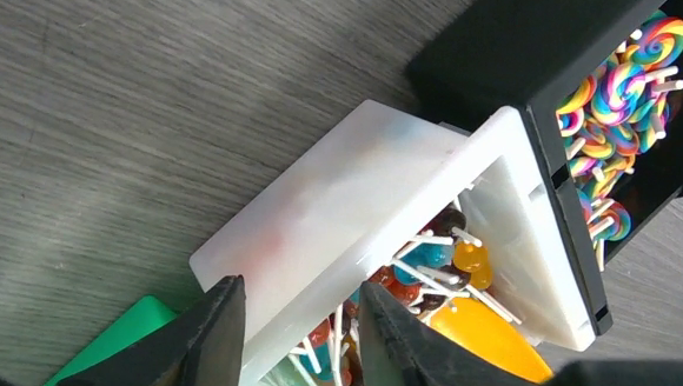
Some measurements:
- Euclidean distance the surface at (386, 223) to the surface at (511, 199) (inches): 2.0
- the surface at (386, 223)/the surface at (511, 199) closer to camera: surface at (386, 223)
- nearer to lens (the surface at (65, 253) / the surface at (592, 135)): surface at (65, 253)
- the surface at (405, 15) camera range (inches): 8.4
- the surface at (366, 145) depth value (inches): 7.6
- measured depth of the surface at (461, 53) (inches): 7.9
